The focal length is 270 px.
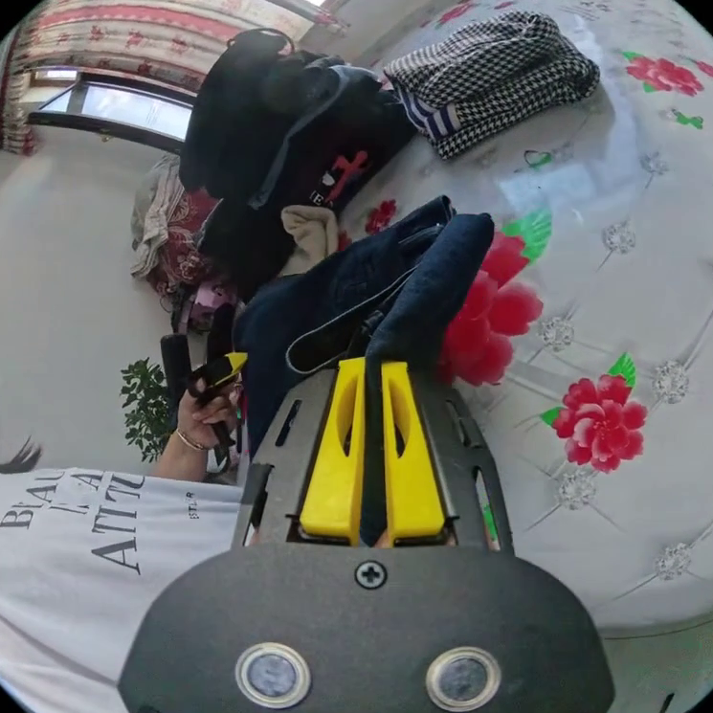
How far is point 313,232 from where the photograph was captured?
0.61 metres

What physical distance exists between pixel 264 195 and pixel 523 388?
0.62 m

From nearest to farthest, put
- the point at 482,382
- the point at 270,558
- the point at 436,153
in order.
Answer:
1. the point at 270,558
2. the point at 482,382
3. the point at 436,153

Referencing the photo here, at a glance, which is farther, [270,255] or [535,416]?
[270,255]

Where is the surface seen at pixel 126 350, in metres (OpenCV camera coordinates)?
(-1.312, -0.049, 1.218)

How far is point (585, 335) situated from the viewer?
19.2 cm

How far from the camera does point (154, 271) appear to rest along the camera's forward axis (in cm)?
135.9

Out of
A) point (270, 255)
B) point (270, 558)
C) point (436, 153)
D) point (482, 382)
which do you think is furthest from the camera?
point (270, 255)

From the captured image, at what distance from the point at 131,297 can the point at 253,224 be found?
4.284ft

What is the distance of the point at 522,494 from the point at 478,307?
0.20 m

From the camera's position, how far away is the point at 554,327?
21.7 cm

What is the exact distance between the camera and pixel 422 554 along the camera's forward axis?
0.05m

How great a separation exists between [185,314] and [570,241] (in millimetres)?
1645

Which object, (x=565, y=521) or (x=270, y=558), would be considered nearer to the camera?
(x=270, y=558)

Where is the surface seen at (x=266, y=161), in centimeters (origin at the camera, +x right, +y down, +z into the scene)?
(-18.9, -40.9, 46.6)

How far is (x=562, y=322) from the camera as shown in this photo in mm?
211

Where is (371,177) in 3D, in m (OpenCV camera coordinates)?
(0.034, -0.421, 0.558)

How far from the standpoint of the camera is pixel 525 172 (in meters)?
0.26

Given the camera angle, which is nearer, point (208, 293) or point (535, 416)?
point (535, 416)

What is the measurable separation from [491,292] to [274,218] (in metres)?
0.56

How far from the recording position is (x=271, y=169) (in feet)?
1.59

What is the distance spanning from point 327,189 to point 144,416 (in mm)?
1193

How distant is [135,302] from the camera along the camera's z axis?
4.316 feet
